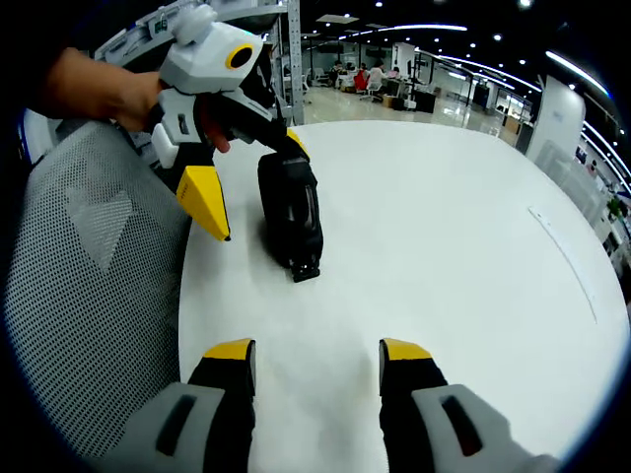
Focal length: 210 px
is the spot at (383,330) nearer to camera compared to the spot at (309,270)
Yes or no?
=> Yes.
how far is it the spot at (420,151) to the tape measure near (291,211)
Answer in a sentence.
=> Between the spot at (420,151) and the tape measure near (291,211), the distance is 0.359 m.
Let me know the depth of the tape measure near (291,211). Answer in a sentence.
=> The camera sees the tape measure near (291,211) at a depth of 0.158 m.
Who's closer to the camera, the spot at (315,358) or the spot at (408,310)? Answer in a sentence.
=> Weighing the spot at (315,358) against the spot at (408,310) for camera distance, the nearer is the spot at (315,358).
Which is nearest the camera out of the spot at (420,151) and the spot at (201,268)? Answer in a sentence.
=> Between the spot at (420,151) and the spot at (201,268), the one closer to the camera is the spot at (201,268).
